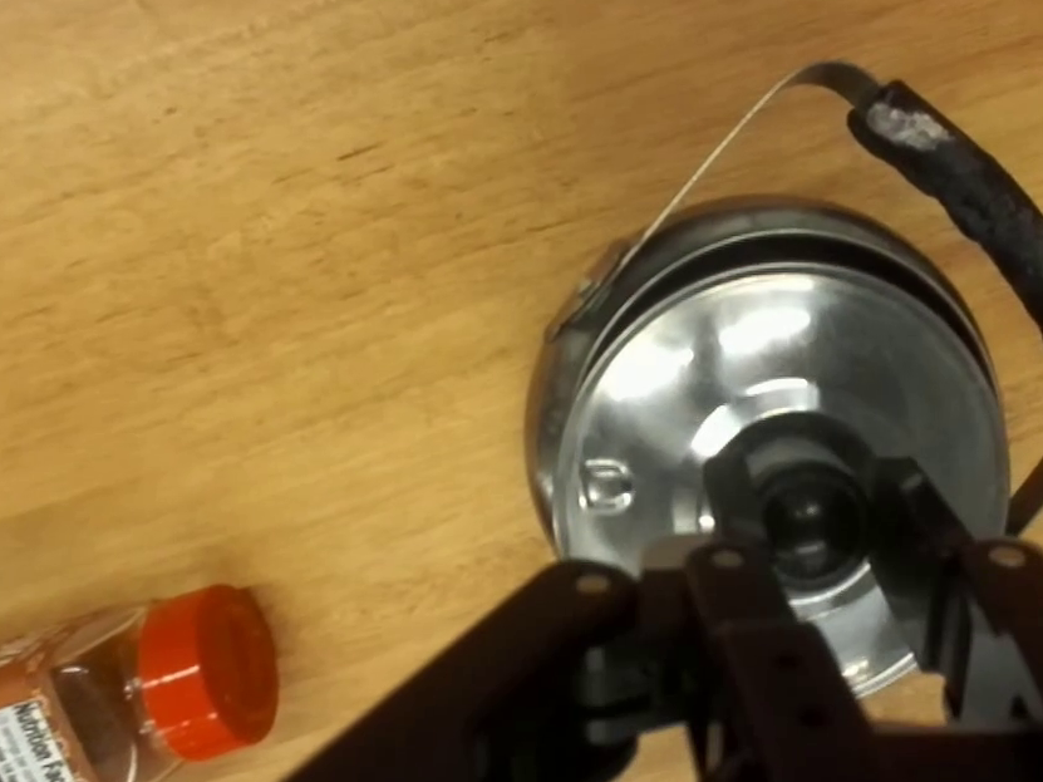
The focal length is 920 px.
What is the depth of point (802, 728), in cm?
8.7
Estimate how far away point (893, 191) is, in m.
0.27
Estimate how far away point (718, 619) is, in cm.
10.9
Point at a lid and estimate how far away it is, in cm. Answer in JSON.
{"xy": [207, 655], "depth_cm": 23.8}
